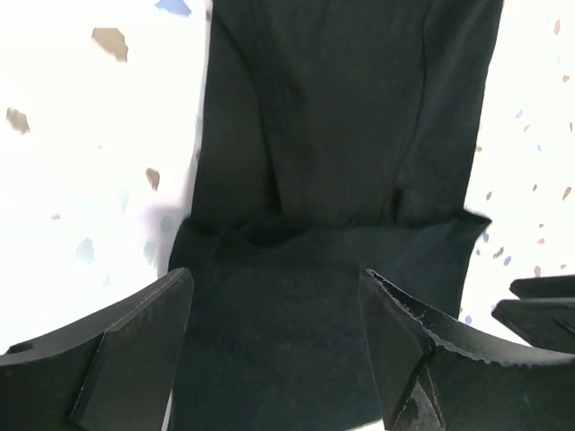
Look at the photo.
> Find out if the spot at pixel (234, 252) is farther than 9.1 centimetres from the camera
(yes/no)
yes
